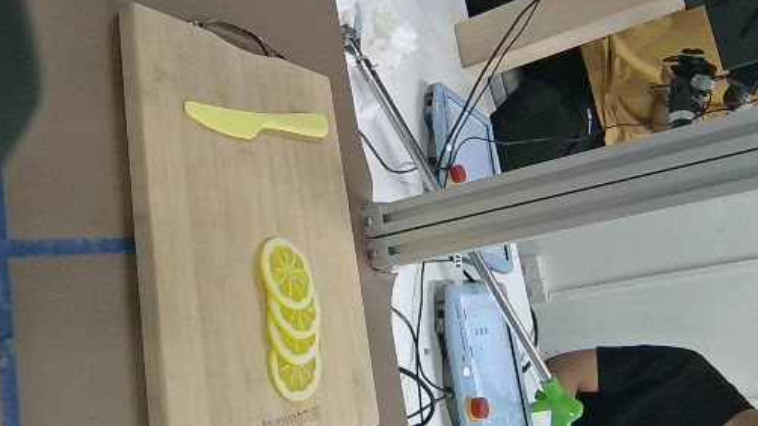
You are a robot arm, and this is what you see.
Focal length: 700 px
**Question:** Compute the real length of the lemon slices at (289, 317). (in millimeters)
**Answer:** 124 millimeters.

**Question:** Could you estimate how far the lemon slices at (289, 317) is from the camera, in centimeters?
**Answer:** 53.2 centimeters.

